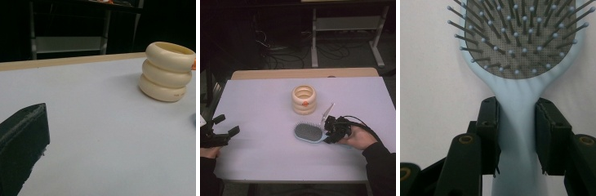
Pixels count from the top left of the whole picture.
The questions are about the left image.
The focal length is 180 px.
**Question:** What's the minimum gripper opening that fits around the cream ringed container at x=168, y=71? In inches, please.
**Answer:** 3.8 inches

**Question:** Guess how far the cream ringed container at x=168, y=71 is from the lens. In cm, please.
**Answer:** 32.8 centimetres

